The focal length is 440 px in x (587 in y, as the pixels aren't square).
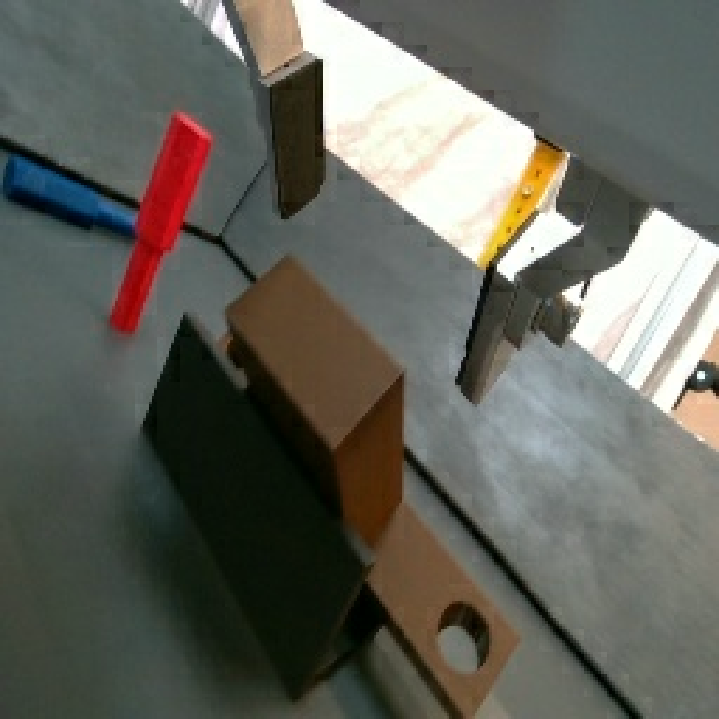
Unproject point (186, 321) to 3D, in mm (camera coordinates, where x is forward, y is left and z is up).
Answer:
(196, 73, 14)

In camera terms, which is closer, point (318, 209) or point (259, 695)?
point (259, 695)

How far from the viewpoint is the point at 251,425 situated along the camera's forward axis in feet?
0.560

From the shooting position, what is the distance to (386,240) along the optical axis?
20.63 inches

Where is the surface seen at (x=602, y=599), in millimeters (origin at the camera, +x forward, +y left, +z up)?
(322, -186, -132)

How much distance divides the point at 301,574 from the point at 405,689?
73 millimetres

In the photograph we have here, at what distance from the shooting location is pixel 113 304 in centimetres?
27.9

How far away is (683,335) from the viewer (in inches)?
17.54

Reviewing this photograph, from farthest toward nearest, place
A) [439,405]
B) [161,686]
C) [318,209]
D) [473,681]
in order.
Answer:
[318,209], [439,405], [473,681], [161,686]

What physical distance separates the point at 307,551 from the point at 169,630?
4.8cm

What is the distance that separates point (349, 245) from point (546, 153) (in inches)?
9.72

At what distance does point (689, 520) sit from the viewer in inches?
13.77

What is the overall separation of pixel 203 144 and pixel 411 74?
47.1 cm

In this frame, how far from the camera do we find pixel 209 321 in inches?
13.85

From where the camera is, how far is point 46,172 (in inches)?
12.13

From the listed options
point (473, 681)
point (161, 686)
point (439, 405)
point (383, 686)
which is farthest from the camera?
point (439, 405)

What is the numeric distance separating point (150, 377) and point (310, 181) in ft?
0.464

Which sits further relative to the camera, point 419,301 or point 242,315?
point 419,301

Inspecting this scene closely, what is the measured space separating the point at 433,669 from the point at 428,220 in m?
0.501

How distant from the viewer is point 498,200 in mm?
562

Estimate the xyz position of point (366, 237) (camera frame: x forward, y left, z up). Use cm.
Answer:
(52.6, -1.8, 11.2)

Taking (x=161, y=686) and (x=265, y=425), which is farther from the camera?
(x=265, y=425)

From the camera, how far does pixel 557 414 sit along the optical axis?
0.402m
